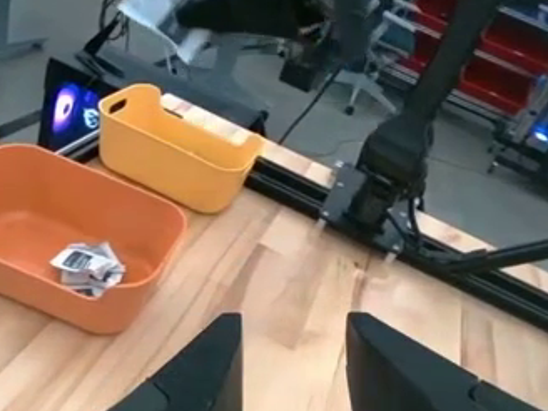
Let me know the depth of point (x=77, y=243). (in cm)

Around 55.7 cm

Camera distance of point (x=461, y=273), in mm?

Around 759 mm

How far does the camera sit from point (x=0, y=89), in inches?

Around 97.5 in

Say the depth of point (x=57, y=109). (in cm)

Around 141.7 cm

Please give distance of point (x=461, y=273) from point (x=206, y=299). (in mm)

Around 386 mm

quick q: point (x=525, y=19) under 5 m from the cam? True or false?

True

